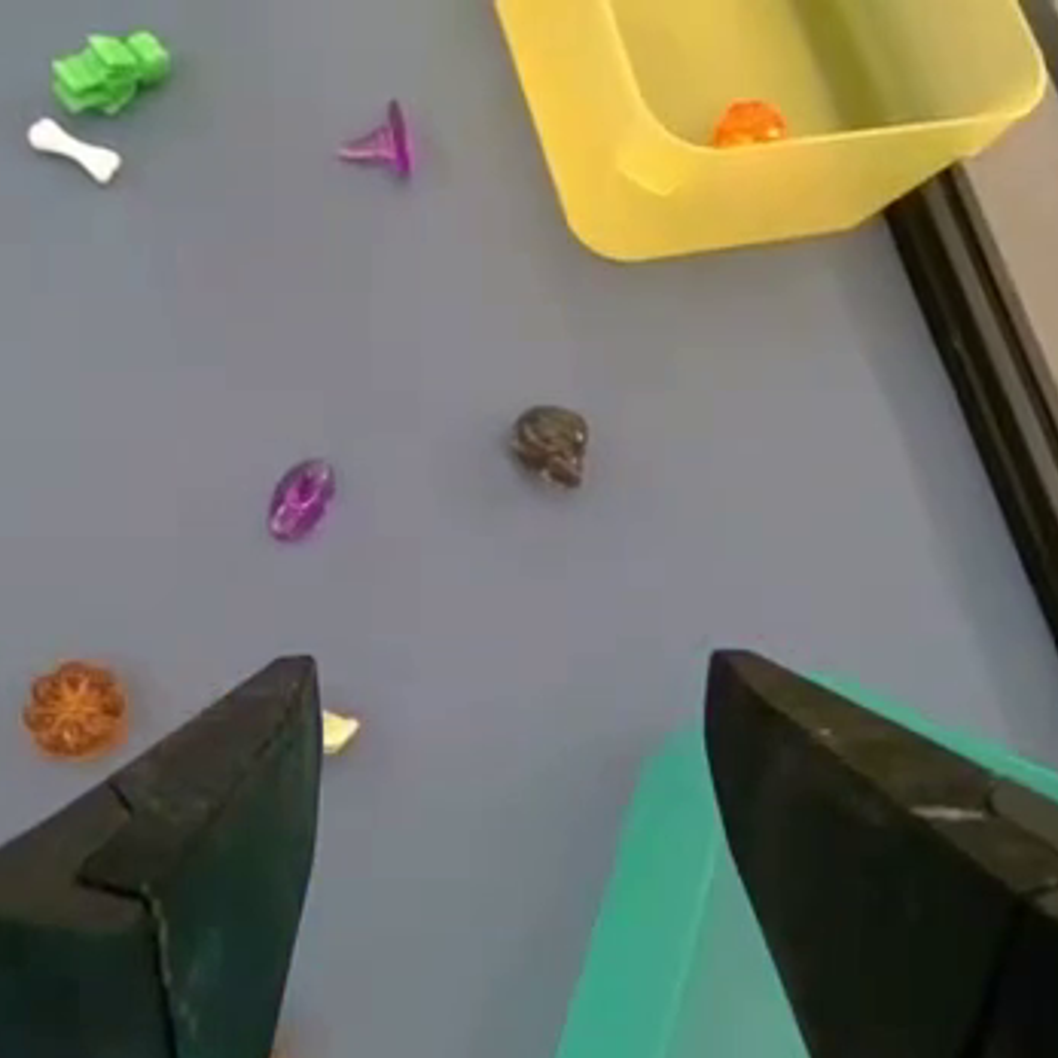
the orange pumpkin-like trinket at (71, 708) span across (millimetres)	24
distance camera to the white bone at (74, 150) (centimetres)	28.0
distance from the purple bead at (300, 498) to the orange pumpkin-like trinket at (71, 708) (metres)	0.079
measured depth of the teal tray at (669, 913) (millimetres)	215
